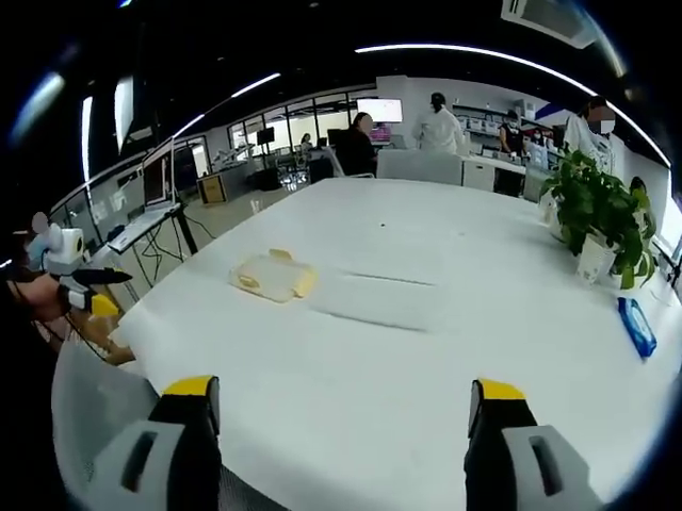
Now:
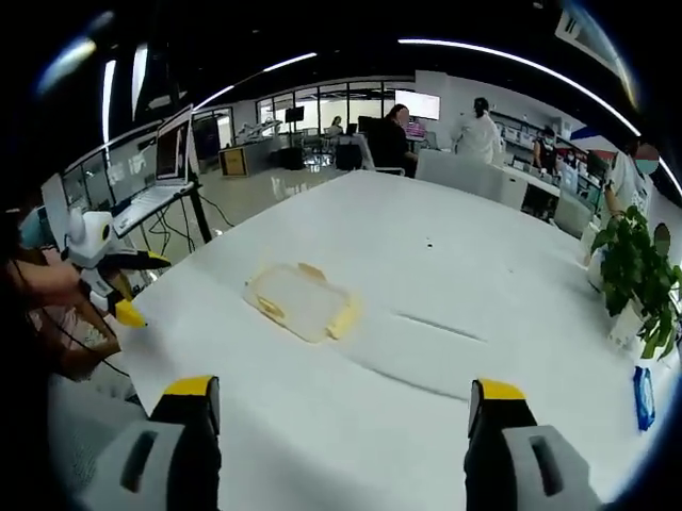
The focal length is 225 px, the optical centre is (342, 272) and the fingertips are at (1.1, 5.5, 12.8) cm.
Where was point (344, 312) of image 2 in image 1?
[307, 278]
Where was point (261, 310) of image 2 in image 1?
[241, 287]
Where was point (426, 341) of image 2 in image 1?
[378, 290]
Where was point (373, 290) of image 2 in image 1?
[332, 261]
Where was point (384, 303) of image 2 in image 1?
[341, 269]
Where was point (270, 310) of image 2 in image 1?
[247, 284]
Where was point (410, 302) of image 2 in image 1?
[365, 265]
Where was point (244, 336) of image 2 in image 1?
[227, 307]
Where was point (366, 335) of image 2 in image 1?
[325, 292]
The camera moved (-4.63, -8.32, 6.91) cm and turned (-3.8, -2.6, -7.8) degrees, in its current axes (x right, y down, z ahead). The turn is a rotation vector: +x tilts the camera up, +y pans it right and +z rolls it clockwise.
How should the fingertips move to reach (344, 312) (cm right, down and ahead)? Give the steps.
Same point in image 1: (307, 278)
Lens distortion: small
Corrected for the turn = (307, 278) rotated by (3.8, 2.6, 7.8) degrees = (318, 259)
Parallax in y = 259 - 312 = -53 px
Pixels from centre = 259 - 272 = -13 px
Depth = (focal length · move down - pixels from centre · move ahead) / parallax = (225 · (-8.32) - (-13) · 6.91) / (-53) = (-1872 - (-89.83)) / (-53) = -1782.17 / (-53) = 33.6 cm
Right of the camera ≈ 0.4 cm
Down from the camera ≈ 6.1 cm
From the fingertips = (right, down, depth) - fingertips = (0.4, 6.1, 33.6) - (1.1, 5.5, 12.8) = (-0.7, 0.6, 20.8) cm
Would the fingertips close on that exact spot? no
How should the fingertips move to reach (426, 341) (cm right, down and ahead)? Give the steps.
Same point in image 1: (378, 290)
Lens distortion: too large to triangulate
Estimated depth ≈ 28.9 cm
Right of the camera ≈ 11.8 cm
Down from the camera ≈ 9.6 cm
From the fingertips = (right, down, depth) - fingertips = (11.8, 9.6, 28.9) - (1.1, 5.5, 12.8) = (10.7, 4.1, 16.1) cm
Would the fingertips close on that exact spot? no
